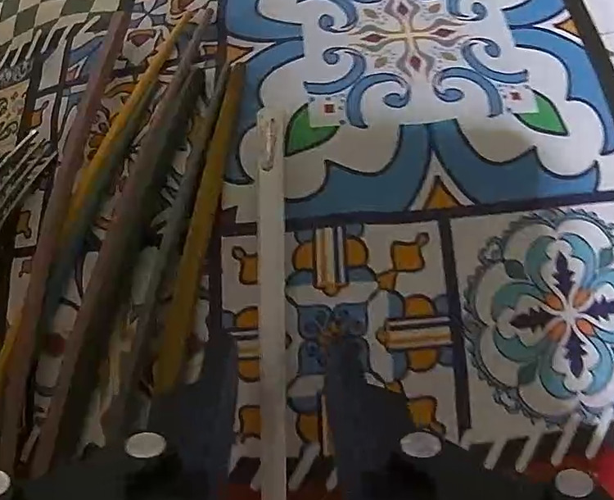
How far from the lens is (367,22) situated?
0.542ft

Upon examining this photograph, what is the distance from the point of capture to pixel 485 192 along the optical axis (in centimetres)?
14.2

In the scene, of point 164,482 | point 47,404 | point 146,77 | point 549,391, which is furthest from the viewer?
point 146,77

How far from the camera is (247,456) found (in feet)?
0.426

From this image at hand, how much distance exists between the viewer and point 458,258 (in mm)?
138

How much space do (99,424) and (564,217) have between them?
6.00 inches

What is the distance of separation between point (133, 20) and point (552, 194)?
17.0 centimetres

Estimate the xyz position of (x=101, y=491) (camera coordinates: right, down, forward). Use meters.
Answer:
(-0.032, 0.039, 0.069)

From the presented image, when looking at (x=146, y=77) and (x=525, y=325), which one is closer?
(x=525, y=325)

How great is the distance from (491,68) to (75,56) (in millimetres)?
160

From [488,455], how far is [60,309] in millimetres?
138

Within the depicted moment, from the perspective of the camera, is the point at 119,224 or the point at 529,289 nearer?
the point at 529,289

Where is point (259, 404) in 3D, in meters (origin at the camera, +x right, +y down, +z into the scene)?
(-0.012, 0.042, 0.134)

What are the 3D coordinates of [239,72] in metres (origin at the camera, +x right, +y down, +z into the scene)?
(-0.023, -0.061, 0.164)

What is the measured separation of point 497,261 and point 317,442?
70mm

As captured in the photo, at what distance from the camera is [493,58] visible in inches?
6.08

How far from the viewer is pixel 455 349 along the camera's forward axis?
0.131m

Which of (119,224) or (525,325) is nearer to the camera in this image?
(525,325)

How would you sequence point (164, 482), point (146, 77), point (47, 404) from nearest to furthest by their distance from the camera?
1. point (164, 482)
2. point (47, 404)
3. point (146, 77)

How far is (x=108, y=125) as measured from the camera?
168 millimetres

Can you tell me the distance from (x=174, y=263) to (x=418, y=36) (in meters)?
0.111

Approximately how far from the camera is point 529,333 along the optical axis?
0.128 metres

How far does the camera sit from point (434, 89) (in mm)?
154
